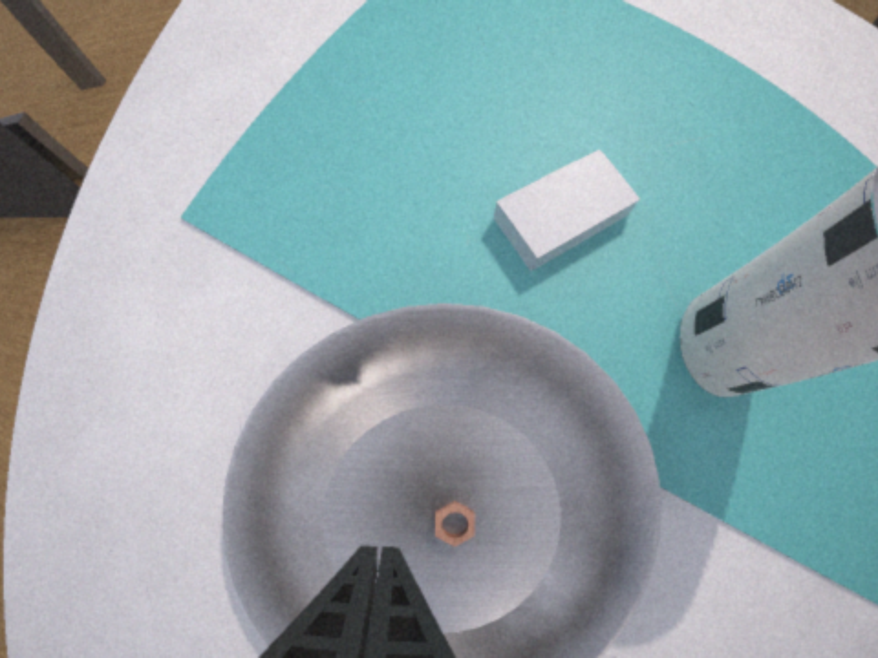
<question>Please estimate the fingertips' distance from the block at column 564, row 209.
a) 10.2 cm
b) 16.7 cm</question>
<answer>b) 16.7 cm</answer>
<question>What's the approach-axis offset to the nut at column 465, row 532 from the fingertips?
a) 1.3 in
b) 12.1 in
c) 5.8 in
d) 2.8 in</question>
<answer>d) 2.8 in</answer>
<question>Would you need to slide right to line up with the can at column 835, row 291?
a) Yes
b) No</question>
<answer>a) Yes</answer>
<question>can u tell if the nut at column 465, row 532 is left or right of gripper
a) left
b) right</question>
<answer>b) right</answer>
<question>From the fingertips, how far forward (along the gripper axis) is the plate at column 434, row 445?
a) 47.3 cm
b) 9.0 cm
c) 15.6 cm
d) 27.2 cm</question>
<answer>b) 9.0 cm</answer>
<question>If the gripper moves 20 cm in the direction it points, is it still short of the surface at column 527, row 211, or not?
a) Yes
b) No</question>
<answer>b) No</answer>
